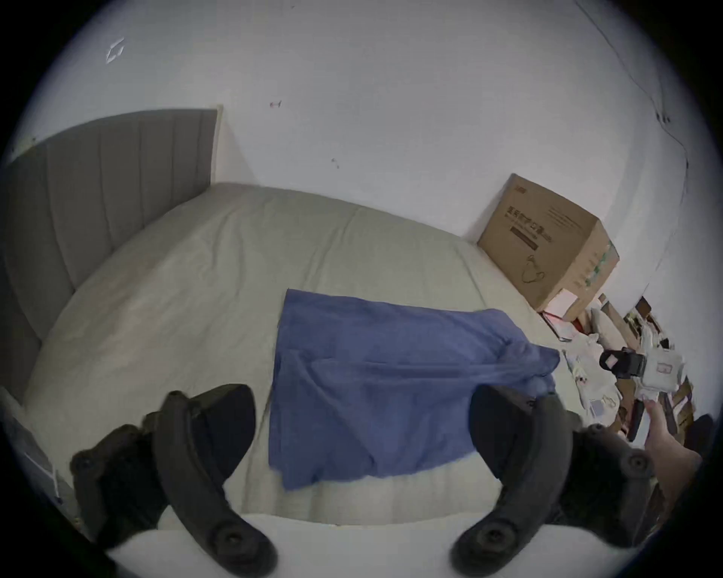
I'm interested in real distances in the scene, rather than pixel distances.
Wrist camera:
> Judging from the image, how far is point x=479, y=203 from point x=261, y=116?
Roughly 1.192 m.
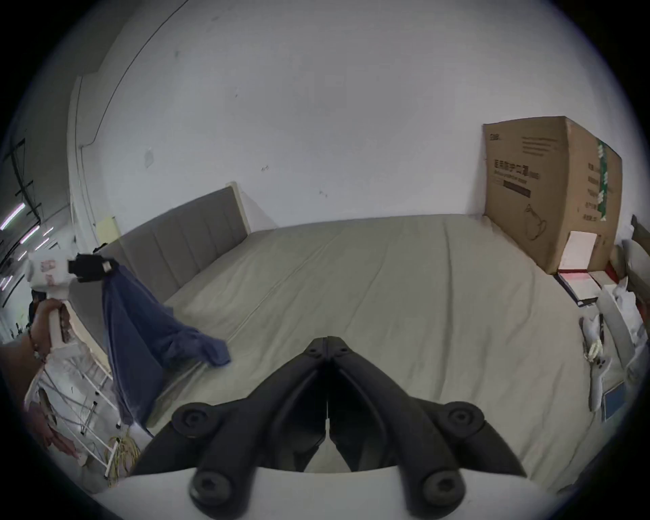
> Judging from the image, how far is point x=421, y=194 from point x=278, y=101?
Roughly 0.948 m.
